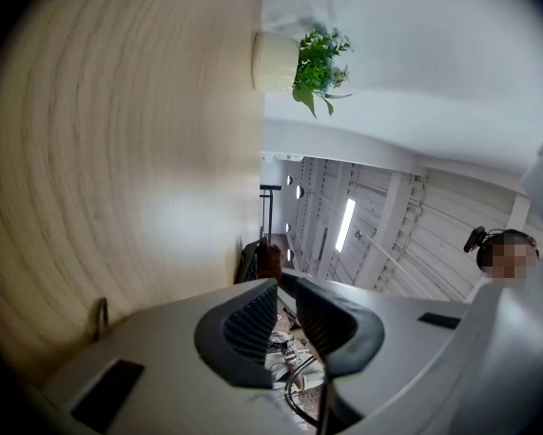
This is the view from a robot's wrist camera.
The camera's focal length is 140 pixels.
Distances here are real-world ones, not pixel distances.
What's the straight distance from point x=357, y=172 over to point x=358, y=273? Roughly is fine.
around 230 cm
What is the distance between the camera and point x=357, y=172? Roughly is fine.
around 288 cm
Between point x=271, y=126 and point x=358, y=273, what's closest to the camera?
point x=271, y=126
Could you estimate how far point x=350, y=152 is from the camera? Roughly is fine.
around 117 cm
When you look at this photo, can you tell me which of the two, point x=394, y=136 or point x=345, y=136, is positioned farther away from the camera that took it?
point x=345, y=136
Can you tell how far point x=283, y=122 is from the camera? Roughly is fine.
around 103 cm
